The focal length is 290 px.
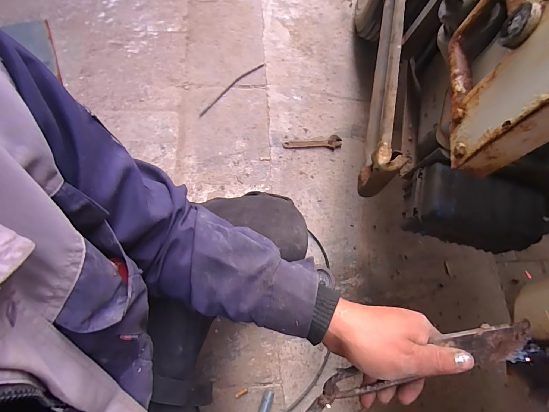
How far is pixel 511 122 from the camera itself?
0.295 metres

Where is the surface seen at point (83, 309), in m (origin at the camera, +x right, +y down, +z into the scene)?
(-0.132, 0.071, 0.202)

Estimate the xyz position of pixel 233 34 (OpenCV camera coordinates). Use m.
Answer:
(-0.180, -0.748, 1.286)

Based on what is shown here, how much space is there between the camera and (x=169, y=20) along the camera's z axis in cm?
128.3

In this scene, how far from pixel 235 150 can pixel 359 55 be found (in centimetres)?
81.2

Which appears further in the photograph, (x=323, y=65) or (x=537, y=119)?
(x=323, y=65)

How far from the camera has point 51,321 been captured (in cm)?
20.0

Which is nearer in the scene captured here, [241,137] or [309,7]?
[241,137]

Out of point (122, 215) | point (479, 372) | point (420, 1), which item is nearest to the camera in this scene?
point (122, 215)

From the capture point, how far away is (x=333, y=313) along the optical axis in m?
0.305

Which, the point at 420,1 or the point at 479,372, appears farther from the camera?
the point at 479,372

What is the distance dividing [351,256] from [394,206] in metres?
0.322

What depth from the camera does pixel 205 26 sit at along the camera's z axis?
1284 mm

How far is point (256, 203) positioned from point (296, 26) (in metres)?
1.292

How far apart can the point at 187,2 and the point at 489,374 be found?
6.214 ft

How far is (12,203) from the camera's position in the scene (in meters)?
0.167

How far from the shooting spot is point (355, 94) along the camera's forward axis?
1317mm

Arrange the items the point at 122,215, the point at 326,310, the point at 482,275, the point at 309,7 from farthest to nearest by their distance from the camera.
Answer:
the point at 309,7, the point at 482,275, the point at 326,310, the point at 122,215

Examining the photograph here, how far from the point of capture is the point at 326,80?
1.300m

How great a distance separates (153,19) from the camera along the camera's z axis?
1.276 m

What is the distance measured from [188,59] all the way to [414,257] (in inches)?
47.03

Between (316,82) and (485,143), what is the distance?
1.050 meters

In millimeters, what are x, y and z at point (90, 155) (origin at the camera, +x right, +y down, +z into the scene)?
(-148, -40, 237)
